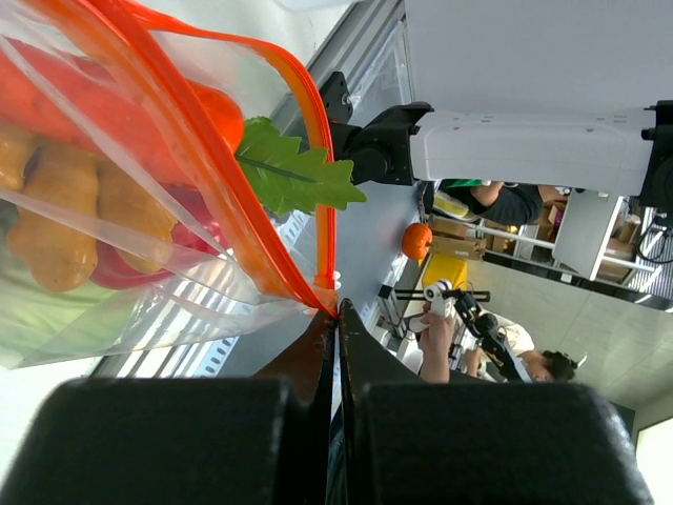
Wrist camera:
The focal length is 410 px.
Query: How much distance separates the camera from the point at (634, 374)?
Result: Roughly 4.2 meters
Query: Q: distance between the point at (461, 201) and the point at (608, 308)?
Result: Roughly 3.2 meters
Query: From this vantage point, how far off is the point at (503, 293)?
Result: Roughly 4.3 meters
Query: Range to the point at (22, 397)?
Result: Roughly 0.3 meters
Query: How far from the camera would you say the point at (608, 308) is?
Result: Roughly 3.9 meters
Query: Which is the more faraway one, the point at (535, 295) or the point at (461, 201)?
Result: The point at (535, 295)
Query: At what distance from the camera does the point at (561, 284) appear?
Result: Roughly 4.0 meters
